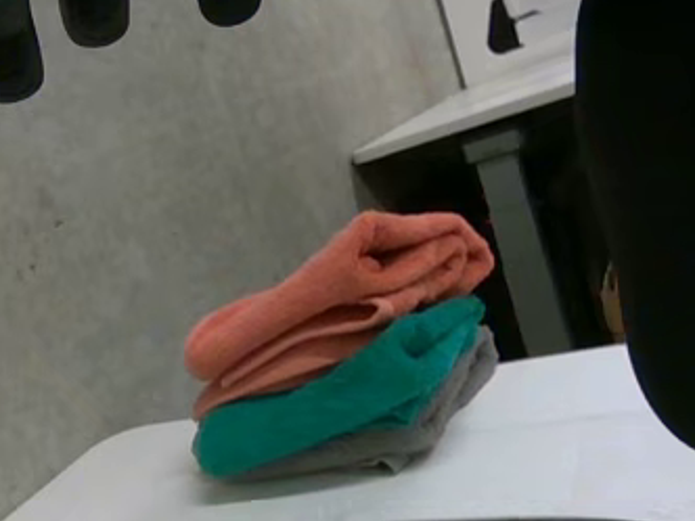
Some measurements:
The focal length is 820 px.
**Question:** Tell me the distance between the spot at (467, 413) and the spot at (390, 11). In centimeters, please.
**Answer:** 176.6

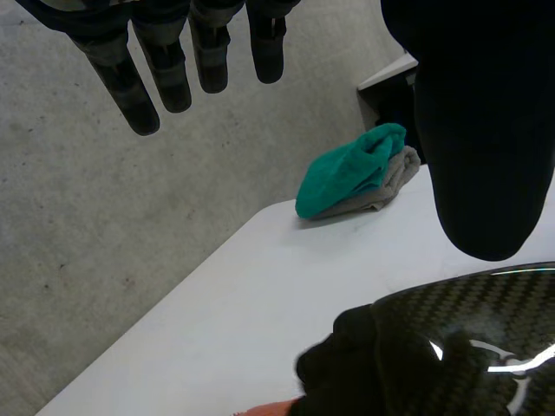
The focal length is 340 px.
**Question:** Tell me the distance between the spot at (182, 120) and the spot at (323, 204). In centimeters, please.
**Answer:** 43.1

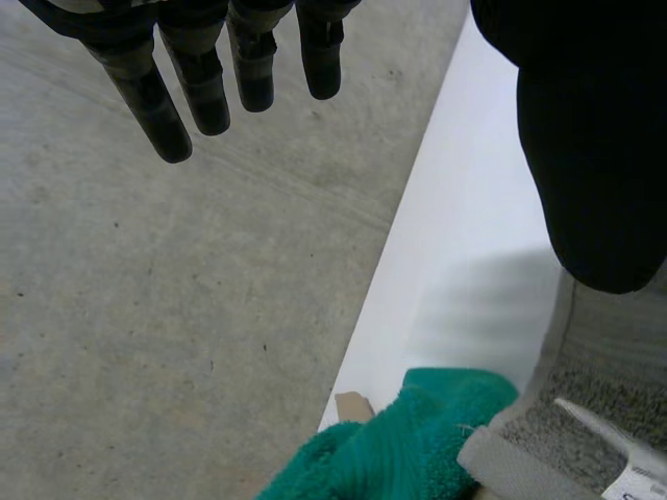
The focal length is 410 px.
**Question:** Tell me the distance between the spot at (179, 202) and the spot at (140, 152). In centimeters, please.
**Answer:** 7.6

